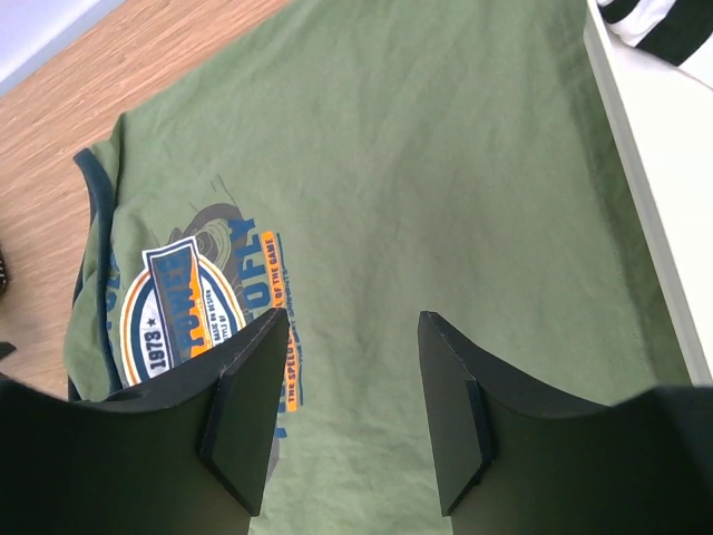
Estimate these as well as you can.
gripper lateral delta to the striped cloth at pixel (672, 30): Right by 13.7 centimeters.
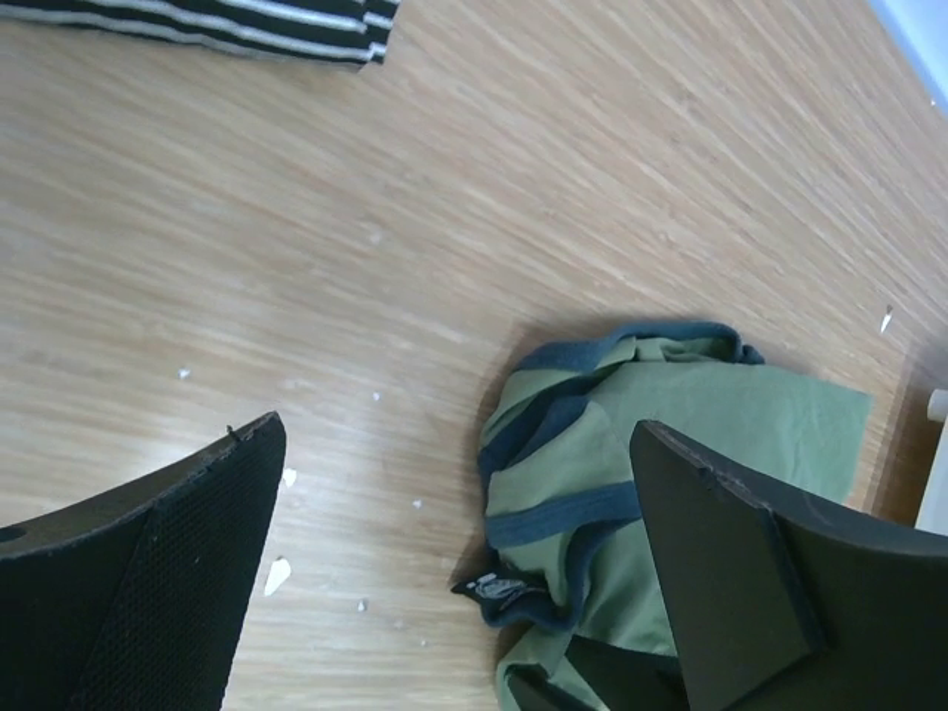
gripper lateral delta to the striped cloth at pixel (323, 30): Left by 5.1 centimeters.
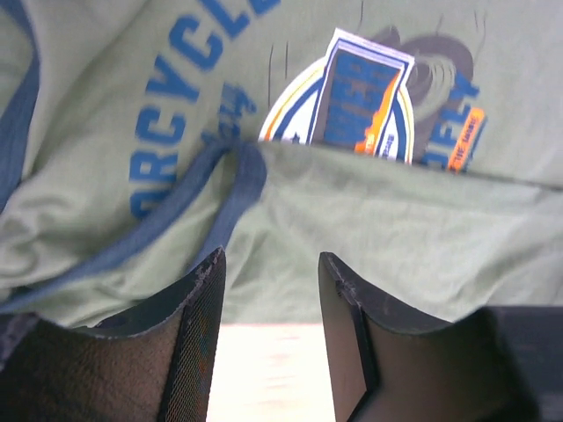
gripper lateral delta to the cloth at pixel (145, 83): Left by 6.8 centimeters.
